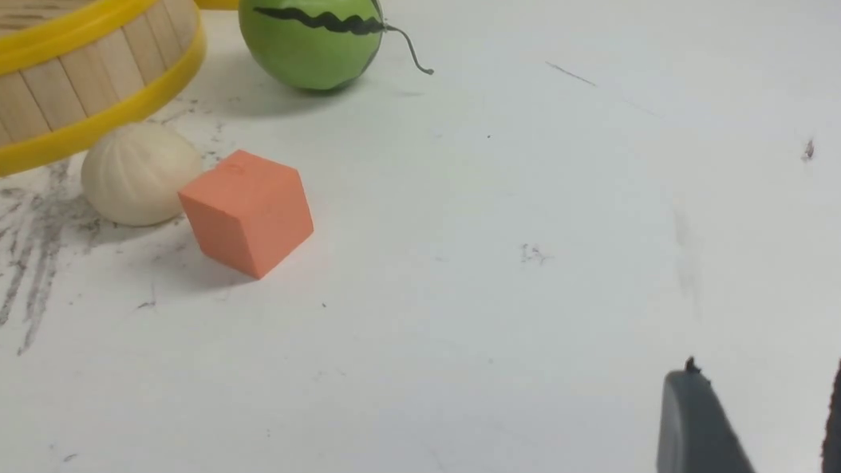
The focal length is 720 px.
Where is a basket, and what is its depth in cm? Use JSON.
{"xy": [83, 39], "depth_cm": 36.0}
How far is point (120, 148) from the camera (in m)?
0.320
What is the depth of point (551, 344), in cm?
27.7
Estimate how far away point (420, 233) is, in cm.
32.6
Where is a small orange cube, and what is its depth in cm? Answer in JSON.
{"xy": [242, 201], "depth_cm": 29.4}
